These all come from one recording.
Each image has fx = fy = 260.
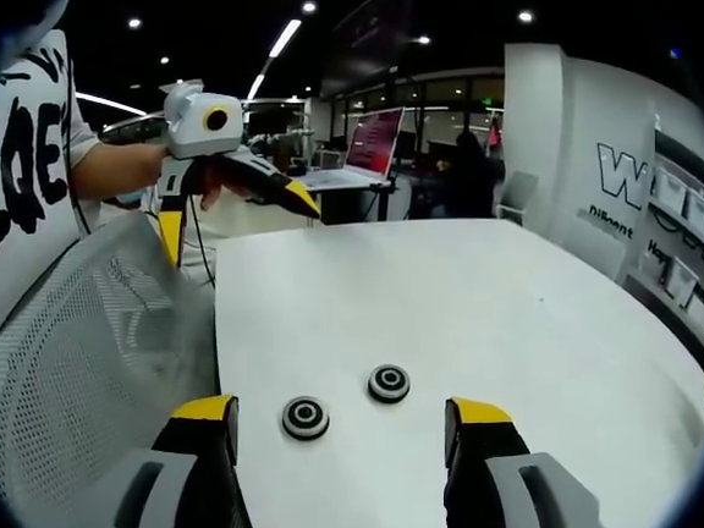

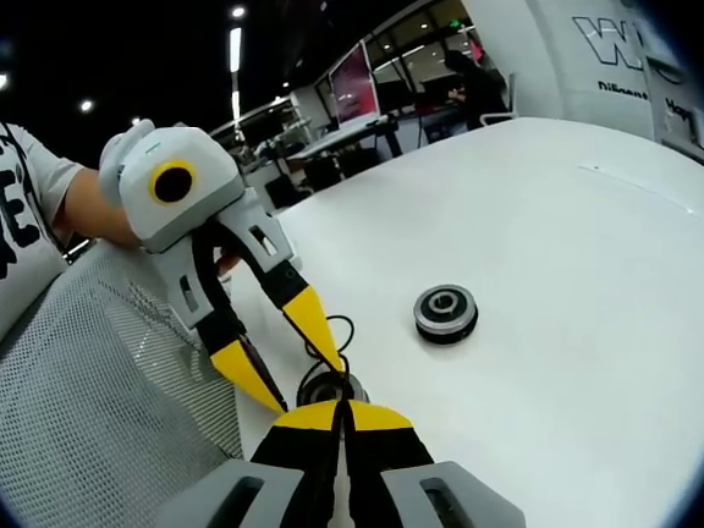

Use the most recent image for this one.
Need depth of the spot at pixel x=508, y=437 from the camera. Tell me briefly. Close to 9.1 cm.
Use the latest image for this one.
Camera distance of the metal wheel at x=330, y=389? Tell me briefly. Roughly 13.9 cm.
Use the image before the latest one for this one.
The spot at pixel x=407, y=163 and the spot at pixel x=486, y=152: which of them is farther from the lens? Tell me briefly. the spot at pixel x=407, y=163
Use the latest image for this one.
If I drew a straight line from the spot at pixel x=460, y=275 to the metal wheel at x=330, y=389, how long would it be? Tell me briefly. approx 13.9 cm
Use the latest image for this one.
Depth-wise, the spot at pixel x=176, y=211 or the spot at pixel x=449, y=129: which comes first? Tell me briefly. That's the spot at pixel x=176, y=211.
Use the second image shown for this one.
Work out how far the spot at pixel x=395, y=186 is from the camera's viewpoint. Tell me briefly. It's 45.0 cm away.
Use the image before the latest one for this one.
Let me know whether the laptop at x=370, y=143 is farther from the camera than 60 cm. yes
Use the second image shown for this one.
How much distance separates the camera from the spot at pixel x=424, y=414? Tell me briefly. Looks like 12.3 cm.
